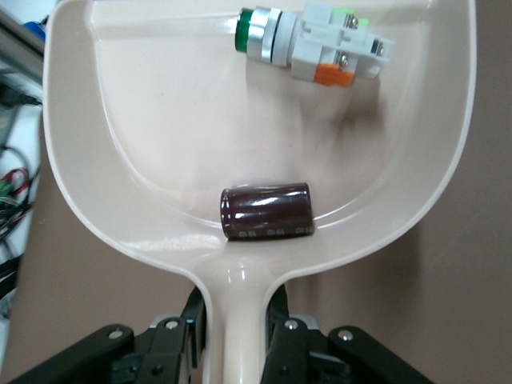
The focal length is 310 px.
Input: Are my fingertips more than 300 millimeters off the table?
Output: No
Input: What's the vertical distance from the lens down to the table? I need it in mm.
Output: 334
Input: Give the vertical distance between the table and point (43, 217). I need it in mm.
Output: 0
